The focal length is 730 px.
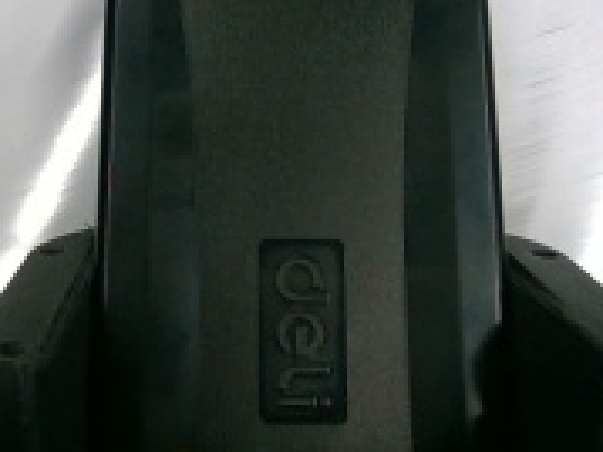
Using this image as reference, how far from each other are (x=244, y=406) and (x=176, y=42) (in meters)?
0.04

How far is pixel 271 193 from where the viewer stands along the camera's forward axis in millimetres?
81

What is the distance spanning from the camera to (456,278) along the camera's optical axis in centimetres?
8.1

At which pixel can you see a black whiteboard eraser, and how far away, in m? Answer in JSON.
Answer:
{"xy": [294, 254], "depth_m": 0.080}

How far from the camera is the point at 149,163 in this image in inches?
3.15

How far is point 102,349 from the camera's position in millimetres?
77

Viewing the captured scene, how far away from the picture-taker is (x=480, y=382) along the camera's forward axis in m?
0.08

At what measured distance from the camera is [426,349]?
0.259 feet

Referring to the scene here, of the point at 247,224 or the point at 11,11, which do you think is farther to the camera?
the point at 11,11

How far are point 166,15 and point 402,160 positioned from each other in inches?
1.23

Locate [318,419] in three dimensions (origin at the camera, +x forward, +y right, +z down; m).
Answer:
(0.076, 0.002, 0.020)

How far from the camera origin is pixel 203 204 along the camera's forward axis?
8.0 centimetres

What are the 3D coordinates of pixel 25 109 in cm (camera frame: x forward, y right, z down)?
(12.4, -4.8, -2.0)

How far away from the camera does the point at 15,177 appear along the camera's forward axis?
0.399ft

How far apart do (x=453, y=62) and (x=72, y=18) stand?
0.07 m

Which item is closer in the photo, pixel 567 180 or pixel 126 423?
pixel 126 423
